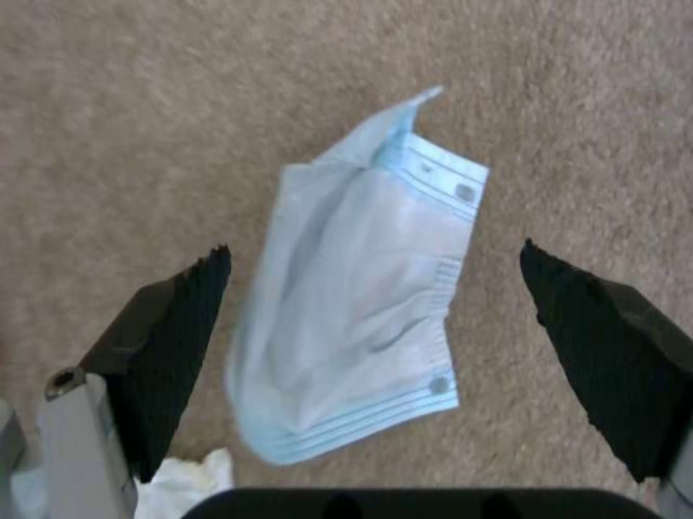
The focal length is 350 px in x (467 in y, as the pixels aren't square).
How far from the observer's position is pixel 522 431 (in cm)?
15.3

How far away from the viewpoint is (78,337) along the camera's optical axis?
15.8 centimetres

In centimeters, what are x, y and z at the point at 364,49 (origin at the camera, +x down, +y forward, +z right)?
(-6.6, 14.8, 0.7)

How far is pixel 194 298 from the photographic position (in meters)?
0.099

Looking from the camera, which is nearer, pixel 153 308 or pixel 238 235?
pixel 153 308

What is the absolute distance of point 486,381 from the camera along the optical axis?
0.501 ft

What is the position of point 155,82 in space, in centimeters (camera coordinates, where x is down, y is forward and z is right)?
(-5.7, 15.2, -8.4)

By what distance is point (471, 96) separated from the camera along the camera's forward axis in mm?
148

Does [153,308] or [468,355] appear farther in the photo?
[468,355]

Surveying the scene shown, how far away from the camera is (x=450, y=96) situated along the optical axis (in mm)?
148

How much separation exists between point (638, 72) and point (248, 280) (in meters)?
0.176

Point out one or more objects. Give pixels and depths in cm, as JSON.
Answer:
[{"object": "pale blue face mask", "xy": [360, 290], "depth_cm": 13.8}]

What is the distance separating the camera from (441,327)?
14.6 cm

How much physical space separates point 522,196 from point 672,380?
0.088 m

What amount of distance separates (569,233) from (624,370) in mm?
79

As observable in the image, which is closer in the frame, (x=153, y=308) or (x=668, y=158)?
(x=153, y=308)

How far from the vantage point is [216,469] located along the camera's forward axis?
0.503 feet

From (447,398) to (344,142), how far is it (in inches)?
3.63
